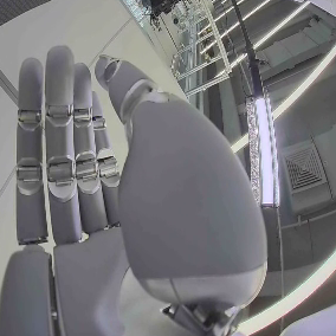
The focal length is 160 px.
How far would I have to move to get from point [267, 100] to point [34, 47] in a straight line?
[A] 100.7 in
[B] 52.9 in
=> B
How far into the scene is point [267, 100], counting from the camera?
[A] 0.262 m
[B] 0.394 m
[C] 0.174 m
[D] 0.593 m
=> D
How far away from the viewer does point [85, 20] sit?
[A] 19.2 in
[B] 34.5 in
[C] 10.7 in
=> B
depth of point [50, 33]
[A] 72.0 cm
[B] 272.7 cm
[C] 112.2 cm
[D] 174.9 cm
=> A
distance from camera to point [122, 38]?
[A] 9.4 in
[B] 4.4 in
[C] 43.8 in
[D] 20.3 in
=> C
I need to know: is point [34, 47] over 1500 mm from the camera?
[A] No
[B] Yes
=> A
